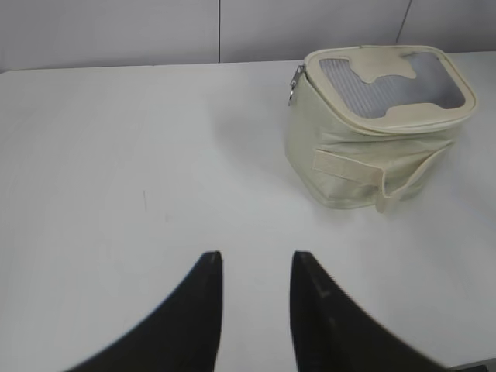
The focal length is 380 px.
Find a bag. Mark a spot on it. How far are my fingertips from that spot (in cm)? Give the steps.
Where the fingertips would meet: pixel (256, 285), depth ~ 12.0 cm
Bag: pixel (373, 132), depth ~ 38.3 cm
Ahead = object depth - fingertip depth = 38.3 - 12.0 = 26.3 cm
Right of the fingertips ~ 12.3 cm
Down from the fingertips ~ -7.6 cm
Distance = sqrt(ahead**2 + right**2 + down**2) = sqrt(26.3**2 + 12.3**2 + (-7.6)**2) = 30.0 cm
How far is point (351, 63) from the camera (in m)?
0.454
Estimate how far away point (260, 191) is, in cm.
48.5
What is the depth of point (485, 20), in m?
0.835
